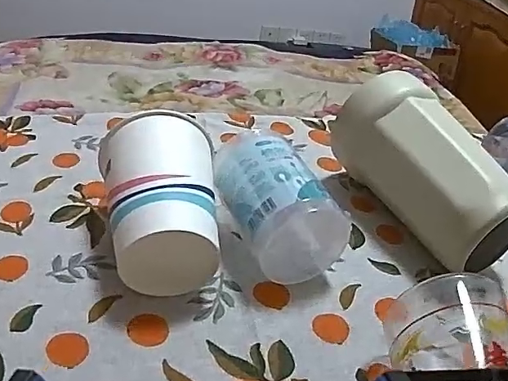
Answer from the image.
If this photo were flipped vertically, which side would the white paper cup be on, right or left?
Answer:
Left.
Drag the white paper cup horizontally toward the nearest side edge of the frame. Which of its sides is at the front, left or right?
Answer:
Left.
